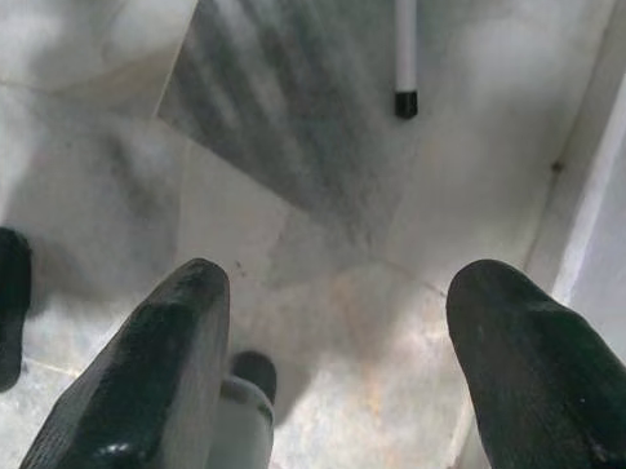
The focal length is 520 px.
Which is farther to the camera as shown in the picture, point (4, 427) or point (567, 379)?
point (4, 427)

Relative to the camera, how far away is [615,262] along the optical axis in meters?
0.534

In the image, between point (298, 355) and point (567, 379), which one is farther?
point (298, 355)

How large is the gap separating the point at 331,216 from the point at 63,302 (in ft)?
1.116

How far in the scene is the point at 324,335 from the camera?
24.80 inches

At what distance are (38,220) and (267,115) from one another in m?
0.308

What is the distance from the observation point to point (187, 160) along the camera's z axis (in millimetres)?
642

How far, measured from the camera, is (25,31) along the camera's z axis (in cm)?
64.5

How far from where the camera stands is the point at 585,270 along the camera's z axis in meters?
0.568

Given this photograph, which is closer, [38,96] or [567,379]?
[567,379]

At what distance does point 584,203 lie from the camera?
0.601 meters

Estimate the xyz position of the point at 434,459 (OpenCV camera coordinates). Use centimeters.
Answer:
(14.3, 26.7, 62.2)

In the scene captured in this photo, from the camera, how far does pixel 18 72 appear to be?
0.640 metres

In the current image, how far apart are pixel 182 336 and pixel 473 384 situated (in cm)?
5.3

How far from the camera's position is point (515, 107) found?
2.202 feet

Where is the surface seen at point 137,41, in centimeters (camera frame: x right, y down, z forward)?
(-21.8, -23.7, 65.2)

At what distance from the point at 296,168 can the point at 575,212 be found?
0.327 meters

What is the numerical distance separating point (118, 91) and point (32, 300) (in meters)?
0.276

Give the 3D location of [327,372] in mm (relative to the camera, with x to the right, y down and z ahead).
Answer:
(16, 165, 625)

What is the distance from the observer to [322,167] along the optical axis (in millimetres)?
651

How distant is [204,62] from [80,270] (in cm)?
29.6
